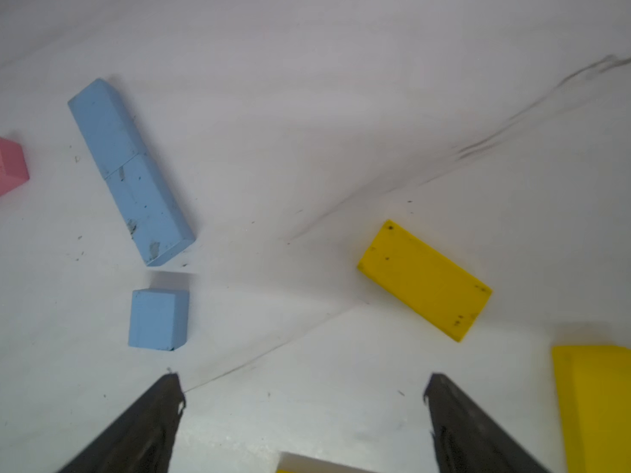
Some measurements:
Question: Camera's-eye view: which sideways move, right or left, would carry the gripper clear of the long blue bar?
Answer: Right.

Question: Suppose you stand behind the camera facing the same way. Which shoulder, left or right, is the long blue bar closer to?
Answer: Left.

